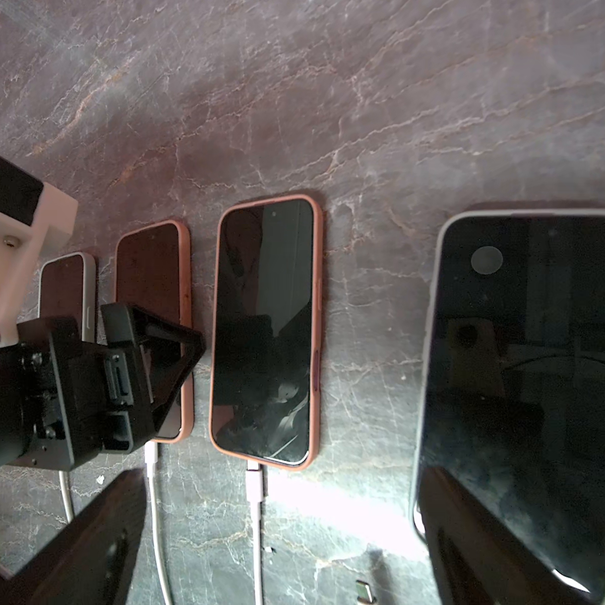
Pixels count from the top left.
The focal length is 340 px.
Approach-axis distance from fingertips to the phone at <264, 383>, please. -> 10 cm or so.
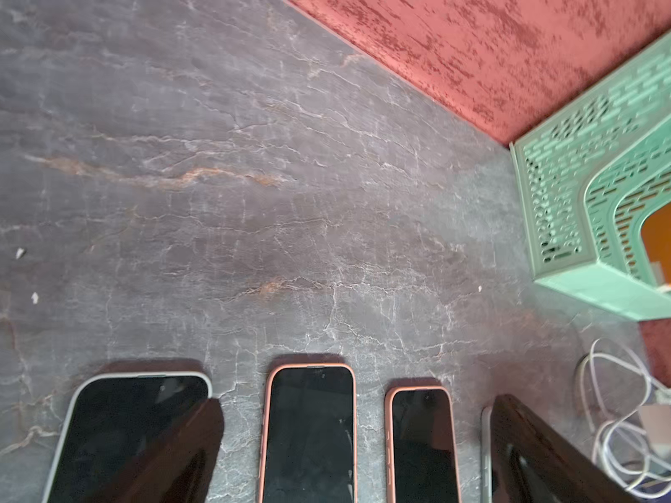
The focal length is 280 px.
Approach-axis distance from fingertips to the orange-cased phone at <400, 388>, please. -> 12 cm or so.
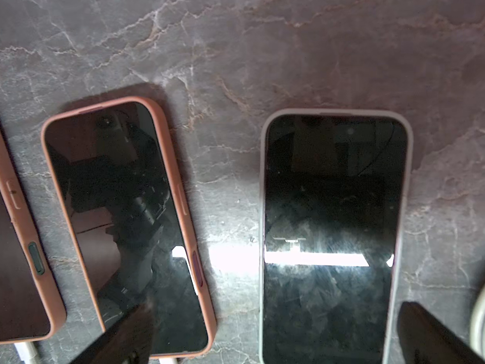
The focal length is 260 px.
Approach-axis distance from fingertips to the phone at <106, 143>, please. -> 8 cm or so.
